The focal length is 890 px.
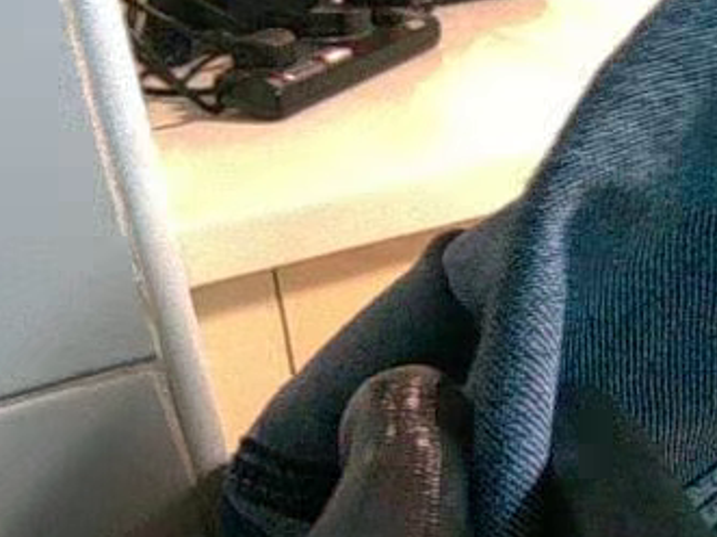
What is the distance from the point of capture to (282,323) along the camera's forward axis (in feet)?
1.617

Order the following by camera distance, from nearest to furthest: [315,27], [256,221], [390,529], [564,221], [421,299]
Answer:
[390,529], [564,221], [421,299], [256,221], [315,27]

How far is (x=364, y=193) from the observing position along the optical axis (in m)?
0.477

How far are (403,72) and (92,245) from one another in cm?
48.4

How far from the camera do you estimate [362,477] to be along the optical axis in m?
0.069

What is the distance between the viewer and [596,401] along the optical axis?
3.29 inches

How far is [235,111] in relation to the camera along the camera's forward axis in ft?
2.017

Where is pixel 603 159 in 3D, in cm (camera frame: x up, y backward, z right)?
(1.1, -9.1, 2.5)

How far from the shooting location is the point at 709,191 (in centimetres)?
9.6

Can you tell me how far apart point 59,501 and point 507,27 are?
638 millimetres

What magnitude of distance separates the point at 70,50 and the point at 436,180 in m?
0.317

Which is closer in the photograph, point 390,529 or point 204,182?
point 390,529

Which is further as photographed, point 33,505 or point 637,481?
point 33,505

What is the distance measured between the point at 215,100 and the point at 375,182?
0.196 m

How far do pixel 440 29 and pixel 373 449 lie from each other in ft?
2.377

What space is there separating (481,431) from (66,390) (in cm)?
16.9

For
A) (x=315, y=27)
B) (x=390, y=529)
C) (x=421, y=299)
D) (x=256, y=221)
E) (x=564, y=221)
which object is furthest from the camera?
(x=315, y=27)

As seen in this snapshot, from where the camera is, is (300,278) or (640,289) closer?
(640,289)

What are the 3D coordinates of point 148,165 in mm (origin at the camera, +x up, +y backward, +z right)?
(23, -205, -47)

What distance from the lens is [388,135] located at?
1.757ft

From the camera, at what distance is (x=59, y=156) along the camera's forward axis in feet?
0.643

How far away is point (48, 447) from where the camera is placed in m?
0.228

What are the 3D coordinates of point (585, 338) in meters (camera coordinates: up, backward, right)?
(-0.008, -0.097, 0.026)
